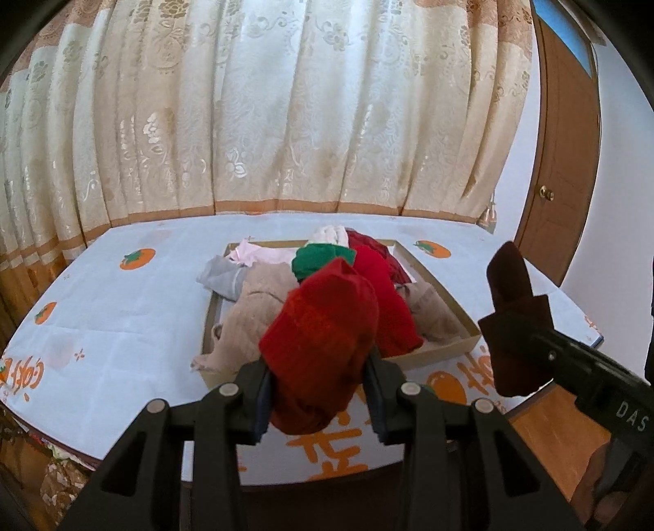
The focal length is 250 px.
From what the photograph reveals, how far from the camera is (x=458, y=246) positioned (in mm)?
538

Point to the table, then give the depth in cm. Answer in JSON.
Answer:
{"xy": [114, 326], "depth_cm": 23.9}

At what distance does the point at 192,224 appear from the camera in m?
0.540

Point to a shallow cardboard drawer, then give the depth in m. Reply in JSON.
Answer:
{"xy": [433, 354], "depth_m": 0.237}

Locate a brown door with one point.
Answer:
(568,163)

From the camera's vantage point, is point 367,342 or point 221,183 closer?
point 367,342

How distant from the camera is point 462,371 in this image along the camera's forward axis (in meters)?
0.238

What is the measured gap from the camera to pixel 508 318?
0.104m

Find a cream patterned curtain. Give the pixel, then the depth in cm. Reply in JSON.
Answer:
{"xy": [266, 106], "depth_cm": 45.2}

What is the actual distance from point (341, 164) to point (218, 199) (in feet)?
1.053

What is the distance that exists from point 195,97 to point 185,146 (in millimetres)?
121

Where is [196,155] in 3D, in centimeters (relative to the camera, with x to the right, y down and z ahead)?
(-29.1, -29.1, 48.5)

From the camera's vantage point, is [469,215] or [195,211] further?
[469,215]

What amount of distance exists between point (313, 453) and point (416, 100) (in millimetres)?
738

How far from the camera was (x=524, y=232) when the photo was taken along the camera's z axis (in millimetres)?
857

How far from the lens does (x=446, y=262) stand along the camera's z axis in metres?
0.455

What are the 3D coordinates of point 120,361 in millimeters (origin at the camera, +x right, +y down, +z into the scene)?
(-220, 91, 200)

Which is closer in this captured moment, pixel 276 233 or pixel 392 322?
pixel 392 322

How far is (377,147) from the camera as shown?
0.549 metres

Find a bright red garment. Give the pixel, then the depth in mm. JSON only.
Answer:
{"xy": [322, 339], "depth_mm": 87}

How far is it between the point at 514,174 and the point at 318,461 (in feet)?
3.503

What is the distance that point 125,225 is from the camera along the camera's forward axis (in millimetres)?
535
